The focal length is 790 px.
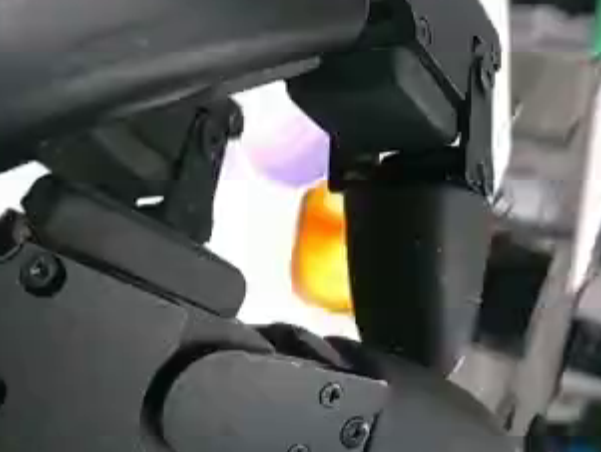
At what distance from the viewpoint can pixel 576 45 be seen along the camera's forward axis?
105.9 centimetres

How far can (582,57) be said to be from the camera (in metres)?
1.067

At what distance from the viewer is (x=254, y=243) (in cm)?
40.0

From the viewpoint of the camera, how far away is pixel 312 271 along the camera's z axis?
1.442ft

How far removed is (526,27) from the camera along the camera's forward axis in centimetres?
107.0

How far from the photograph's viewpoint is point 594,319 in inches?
181.25

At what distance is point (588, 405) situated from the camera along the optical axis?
14.803 feet

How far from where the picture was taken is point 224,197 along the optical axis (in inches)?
14.35

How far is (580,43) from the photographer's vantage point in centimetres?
105.3
